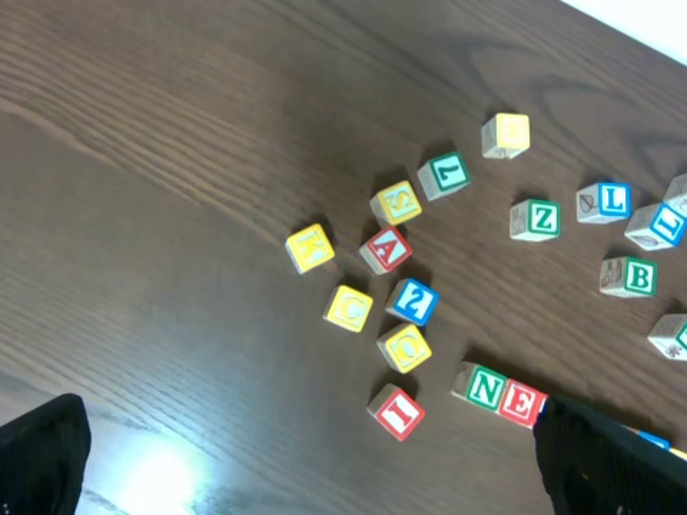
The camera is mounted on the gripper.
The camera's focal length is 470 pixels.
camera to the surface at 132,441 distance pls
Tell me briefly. About 36.2 centimetres.
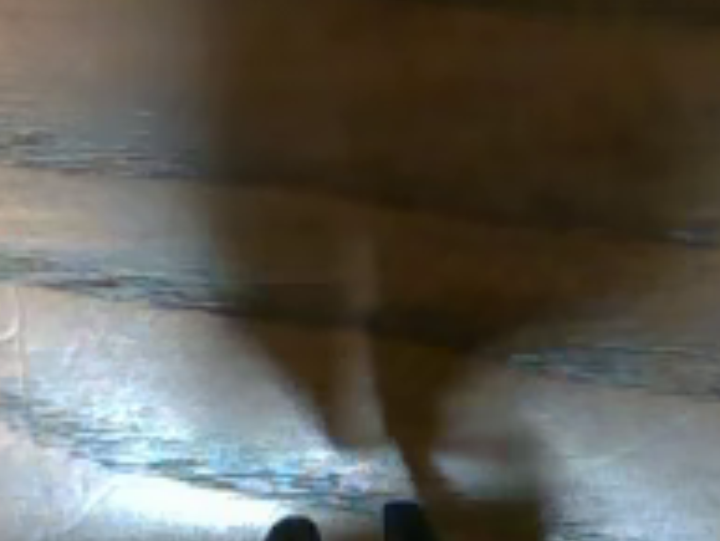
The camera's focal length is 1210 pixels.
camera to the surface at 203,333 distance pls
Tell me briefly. About 10.9 centimetres.
